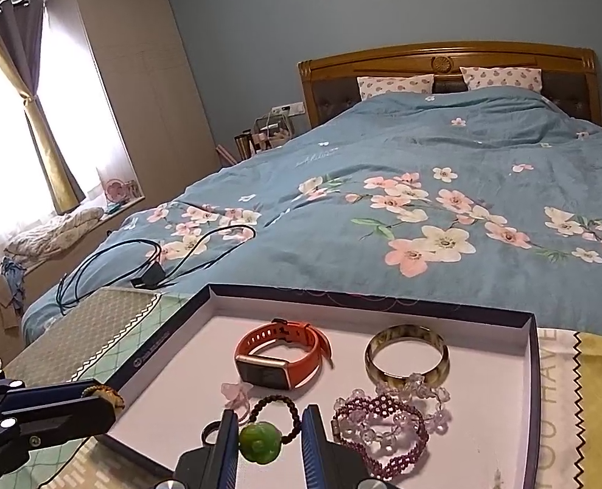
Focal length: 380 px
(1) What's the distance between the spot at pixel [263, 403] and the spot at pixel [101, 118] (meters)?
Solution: 2.634 m
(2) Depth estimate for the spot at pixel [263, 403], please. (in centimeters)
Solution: 24.8 cm
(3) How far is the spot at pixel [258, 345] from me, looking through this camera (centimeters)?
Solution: 30.2 cm
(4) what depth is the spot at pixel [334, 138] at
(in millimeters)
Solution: 1580 mm
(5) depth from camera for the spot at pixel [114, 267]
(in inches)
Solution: 33.4 in
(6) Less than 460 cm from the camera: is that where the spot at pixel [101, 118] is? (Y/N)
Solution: Y
